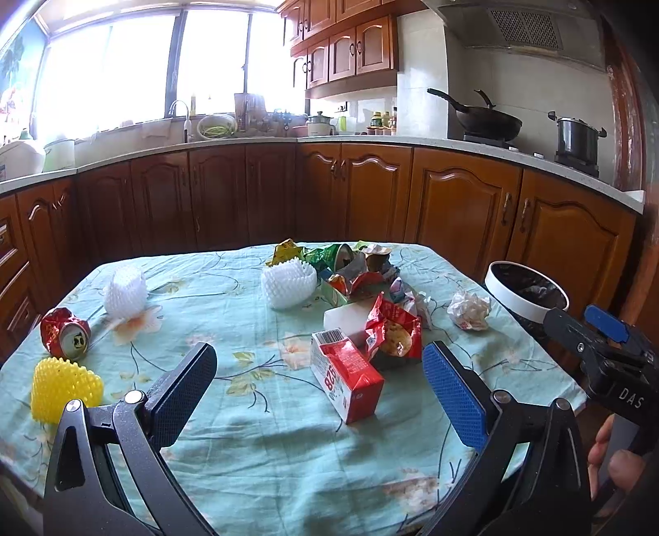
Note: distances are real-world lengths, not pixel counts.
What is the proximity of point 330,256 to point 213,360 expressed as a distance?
30.6 centimetres

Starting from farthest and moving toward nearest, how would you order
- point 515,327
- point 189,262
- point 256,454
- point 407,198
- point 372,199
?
point 372,199 > point 407,198 > point 189,262 > point 515,327 > point 256,454

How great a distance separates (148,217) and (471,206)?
5.166ft

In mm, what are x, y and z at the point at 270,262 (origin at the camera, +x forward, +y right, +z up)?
(484, -89, 17)

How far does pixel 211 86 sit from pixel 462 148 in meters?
1.969

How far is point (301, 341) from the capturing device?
11.72 inches

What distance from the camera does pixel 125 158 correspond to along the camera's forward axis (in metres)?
0.985

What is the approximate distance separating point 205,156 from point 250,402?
4.696ft

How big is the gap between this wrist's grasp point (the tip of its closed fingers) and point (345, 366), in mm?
90

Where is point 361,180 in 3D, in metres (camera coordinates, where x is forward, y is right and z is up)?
(1.180, 0.215, 0.444)

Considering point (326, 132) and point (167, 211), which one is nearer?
point (167, 211)

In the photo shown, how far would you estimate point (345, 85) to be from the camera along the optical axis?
1.544m

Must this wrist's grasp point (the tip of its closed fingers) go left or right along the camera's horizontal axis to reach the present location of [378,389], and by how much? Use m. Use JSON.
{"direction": "right", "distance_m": 0.050}

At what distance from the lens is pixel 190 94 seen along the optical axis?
55.80 inches

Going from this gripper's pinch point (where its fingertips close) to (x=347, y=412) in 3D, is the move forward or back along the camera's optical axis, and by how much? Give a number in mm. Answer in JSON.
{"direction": "forward", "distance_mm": 56}

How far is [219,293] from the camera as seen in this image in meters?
0.383

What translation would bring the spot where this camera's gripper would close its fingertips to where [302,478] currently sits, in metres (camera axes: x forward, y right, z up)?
(0.015, -0.011, -0.123)

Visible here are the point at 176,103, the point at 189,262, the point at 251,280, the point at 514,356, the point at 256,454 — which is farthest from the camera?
the point at 176,103

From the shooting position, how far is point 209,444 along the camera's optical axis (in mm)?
165

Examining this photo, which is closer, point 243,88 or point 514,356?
point 514,356

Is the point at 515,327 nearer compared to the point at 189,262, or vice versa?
the point at 515,327

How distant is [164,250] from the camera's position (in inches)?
52.31

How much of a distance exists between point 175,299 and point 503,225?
0.924 m

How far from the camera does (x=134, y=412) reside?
2.13 inches

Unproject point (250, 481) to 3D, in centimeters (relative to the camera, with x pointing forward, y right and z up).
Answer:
(14.1, -5.1, -16.1)

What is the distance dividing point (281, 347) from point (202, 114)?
1954mm

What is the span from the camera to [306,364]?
0.264 m
